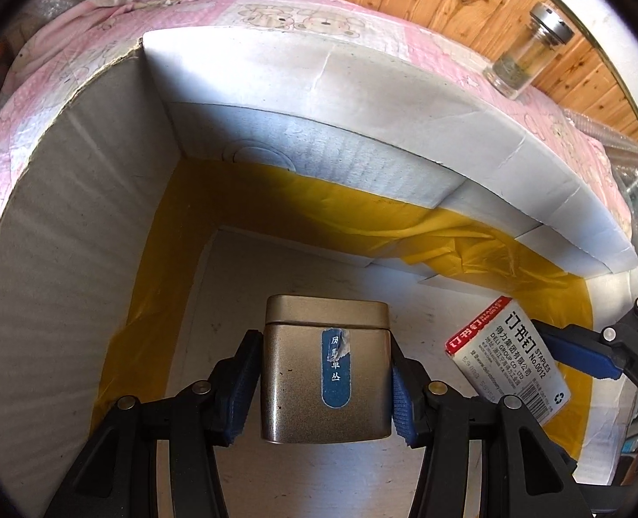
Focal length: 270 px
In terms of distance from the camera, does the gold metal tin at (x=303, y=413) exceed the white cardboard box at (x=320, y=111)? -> yes
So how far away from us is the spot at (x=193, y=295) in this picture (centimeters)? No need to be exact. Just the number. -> 13
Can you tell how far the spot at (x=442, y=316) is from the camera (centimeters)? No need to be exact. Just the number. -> 15
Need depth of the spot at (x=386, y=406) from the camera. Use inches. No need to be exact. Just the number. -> 3
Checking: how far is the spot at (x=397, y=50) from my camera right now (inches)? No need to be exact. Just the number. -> 9
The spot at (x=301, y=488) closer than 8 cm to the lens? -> no
